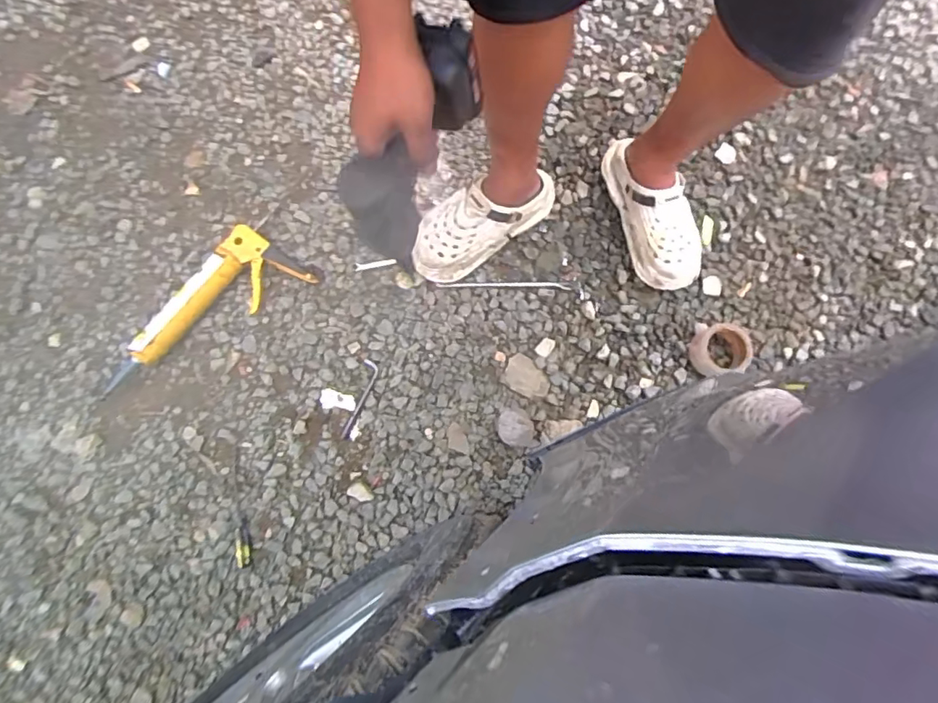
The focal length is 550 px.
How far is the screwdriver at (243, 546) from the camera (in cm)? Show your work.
Edges: (243, 517), (243, 568)
Actual span parallel to the image plane ≈ 8.4 cm
Apparent span = 568 - 517 = 51 px
Distance = focal length × actual span / apparent span = 550 × 8.4 / 51 = 90.6 cm
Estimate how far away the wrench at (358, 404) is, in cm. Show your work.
Edges: (371, 359), (347, 440)
Actual span parallel to the image plane ≈ 14.7 cm
Apparent span = √((371 - 347)² + (440 - 359)²) = 84 px
Distance = focal length × actual span / apparent span = 550 × 14.7 / 84 = 96.2 cm
